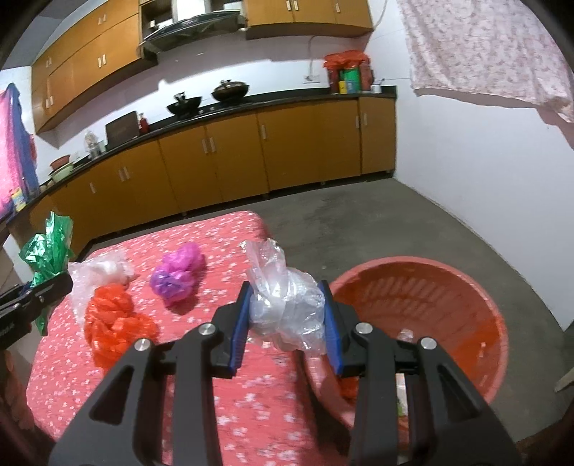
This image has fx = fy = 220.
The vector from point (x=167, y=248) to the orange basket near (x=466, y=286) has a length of 56.9 centimetres.
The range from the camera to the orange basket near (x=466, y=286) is 24.4 centimetres.
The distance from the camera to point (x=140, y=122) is 155.4 centimetres.
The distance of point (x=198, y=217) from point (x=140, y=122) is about 115.6 centimetres.
